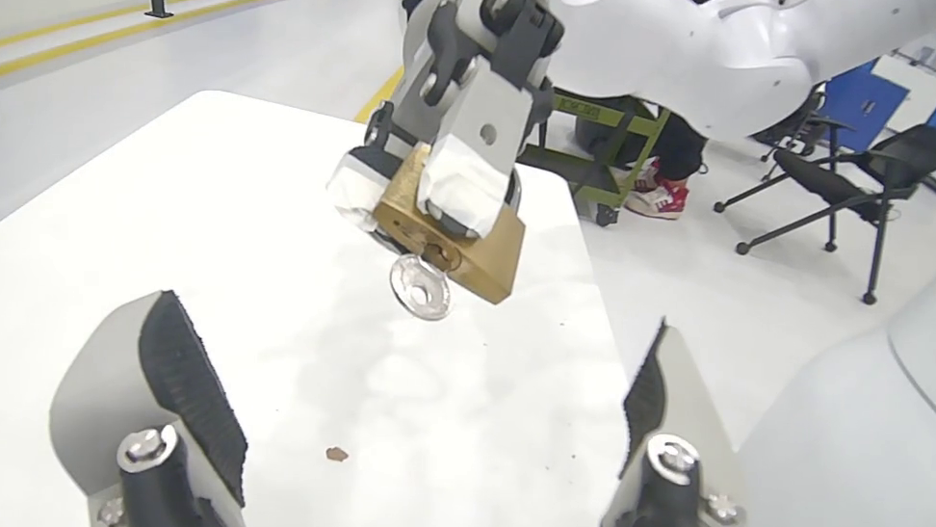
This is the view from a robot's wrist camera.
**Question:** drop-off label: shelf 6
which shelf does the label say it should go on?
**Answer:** shelf 6

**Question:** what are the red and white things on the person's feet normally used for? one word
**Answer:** walking

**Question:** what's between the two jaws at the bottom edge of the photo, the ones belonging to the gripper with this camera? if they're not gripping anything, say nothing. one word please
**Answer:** nothing

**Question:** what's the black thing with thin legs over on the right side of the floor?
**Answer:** it's a black folding chair.

**Question:** What would you say the width of the silver key seen at (420,288) is in centimetres? Just the number.
**Answer:** 1.8

**Question:** Between the thing seen at (339,457) and the silver key seen at (420,288), what's closest to the camera?
**Answer:** silver key

